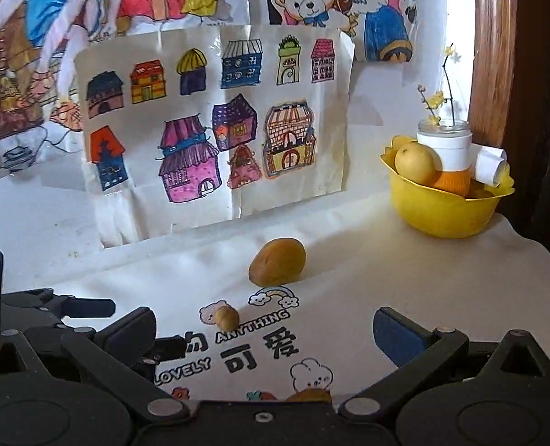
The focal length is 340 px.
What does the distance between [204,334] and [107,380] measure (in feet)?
1.001

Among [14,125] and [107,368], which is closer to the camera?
[107,368]

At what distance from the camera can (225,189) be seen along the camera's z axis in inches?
17.66

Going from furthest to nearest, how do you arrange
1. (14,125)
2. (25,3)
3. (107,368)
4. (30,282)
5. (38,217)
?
1. (30,282)
2. (38,217)
3. (14,125)
4. (25,3)
5. (107,368)

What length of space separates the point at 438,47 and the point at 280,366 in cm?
55.2

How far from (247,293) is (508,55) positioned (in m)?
0.526

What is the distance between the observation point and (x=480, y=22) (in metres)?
0.397

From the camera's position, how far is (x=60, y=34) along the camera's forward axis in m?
0.270

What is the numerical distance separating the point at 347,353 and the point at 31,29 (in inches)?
19.24

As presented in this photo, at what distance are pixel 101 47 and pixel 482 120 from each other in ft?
1.848

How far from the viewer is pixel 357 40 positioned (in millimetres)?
423

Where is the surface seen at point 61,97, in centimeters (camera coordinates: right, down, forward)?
(-24.1, -14.5, 30.9)

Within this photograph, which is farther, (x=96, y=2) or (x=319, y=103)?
(x=319, y=103)

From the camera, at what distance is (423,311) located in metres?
0.359

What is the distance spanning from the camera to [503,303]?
13.76 inches

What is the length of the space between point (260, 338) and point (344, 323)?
0.093 m

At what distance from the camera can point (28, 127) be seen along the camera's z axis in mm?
306

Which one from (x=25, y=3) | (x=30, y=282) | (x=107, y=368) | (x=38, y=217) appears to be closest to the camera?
(x=107, y=368)

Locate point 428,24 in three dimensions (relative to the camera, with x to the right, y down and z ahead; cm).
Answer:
(26.0, -33.4, 45.2)

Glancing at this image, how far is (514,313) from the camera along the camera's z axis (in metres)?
0.333

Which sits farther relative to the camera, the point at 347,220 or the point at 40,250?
the point at 347,220

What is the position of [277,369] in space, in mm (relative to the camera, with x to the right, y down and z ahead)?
(4, 145, 312)

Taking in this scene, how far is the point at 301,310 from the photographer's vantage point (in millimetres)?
376
